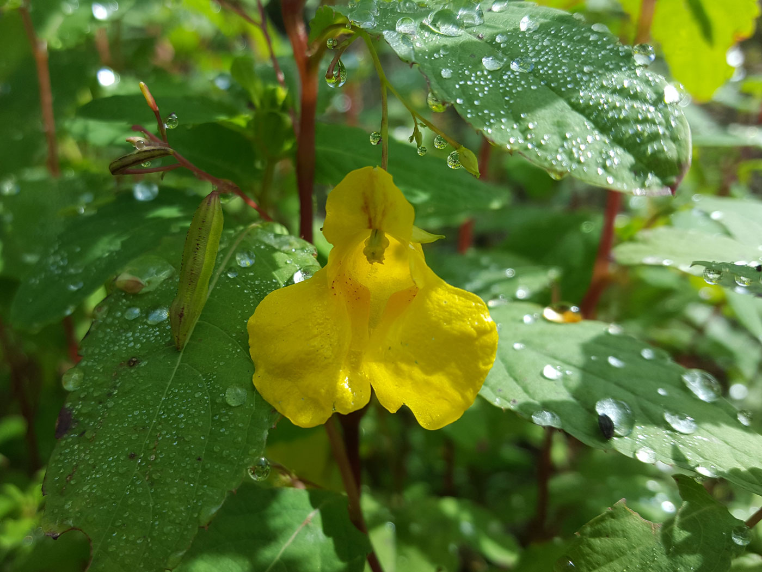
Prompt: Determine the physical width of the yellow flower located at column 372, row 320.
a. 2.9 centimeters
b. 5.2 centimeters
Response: a. 2.9 centimeters

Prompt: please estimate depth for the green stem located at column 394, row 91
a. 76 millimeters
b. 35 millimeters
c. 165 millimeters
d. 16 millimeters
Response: a. 76 millimeters

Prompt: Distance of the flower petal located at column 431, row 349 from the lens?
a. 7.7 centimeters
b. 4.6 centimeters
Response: a. 7.7 centimeters

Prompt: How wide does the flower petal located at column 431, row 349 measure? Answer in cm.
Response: 1.5 centimeters.

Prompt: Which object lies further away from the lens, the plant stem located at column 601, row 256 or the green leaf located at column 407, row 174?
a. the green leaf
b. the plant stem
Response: b. the plant stem

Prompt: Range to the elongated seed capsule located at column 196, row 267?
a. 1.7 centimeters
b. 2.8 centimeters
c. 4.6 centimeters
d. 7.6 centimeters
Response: d. 7.6 centimeters

